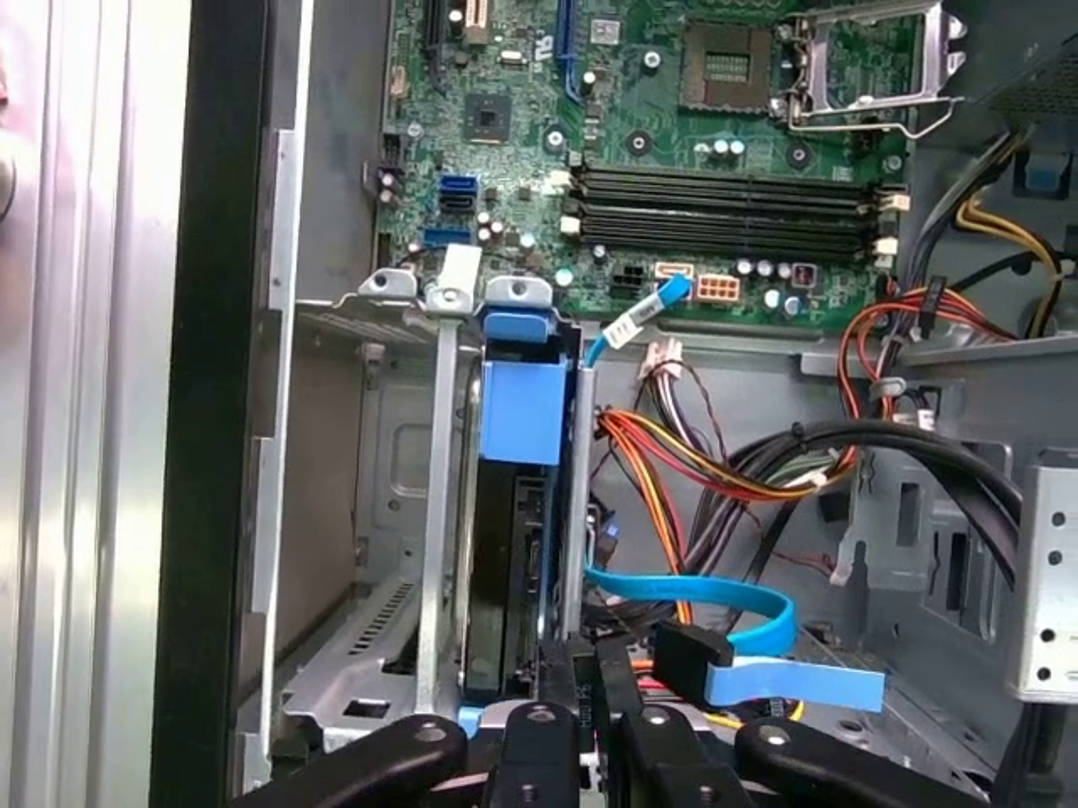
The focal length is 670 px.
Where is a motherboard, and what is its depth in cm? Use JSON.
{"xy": [608, 143], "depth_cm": 31.7}
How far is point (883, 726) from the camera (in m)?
0.23
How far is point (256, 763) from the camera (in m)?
0.17
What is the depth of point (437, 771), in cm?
9.9
